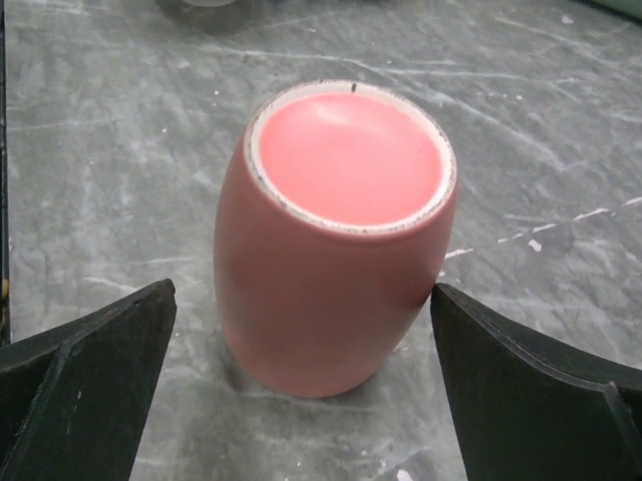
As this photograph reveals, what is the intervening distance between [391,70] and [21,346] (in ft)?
0.926

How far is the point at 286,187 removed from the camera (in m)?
0.107

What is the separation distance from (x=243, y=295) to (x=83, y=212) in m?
0.131

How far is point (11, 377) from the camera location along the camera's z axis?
7.1 cm

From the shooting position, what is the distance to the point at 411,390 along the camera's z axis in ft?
0.613

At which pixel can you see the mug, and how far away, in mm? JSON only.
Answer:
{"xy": [336, 235], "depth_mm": 102}

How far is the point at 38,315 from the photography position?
7.23 inches

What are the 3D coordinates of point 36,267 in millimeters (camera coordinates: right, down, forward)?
(-129, 12, 195)

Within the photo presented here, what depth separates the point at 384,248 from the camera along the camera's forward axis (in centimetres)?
10.5

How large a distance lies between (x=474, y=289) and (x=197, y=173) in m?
0.157

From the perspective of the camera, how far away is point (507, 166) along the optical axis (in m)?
0.269

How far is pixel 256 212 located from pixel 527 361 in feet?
0.223

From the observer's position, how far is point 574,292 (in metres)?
0.225

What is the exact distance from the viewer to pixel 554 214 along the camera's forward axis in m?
0.252

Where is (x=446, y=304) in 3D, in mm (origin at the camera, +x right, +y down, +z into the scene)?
(38, 19, 131)

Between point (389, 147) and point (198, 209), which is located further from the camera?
point (198, 209)

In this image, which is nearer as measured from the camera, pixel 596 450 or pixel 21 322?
pixel 596 450

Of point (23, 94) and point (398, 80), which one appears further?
point (398, 80)
